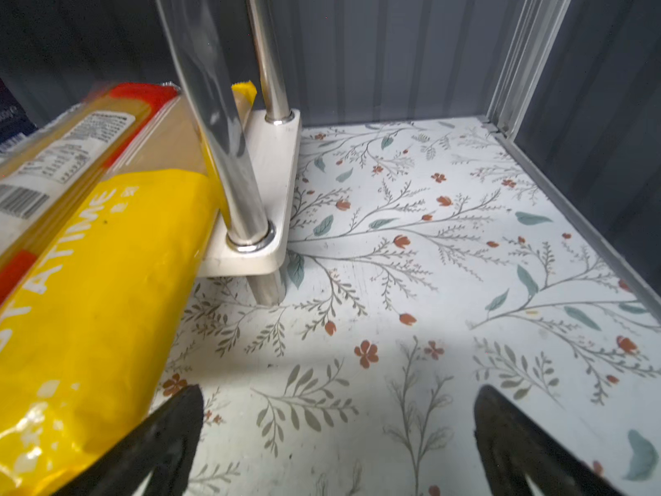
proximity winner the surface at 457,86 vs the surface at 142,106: surface at 142,106
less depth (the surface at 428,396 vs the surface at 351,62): surface at 428,396
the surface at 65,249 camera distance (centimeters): 14
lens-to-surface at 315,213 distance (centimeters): 29
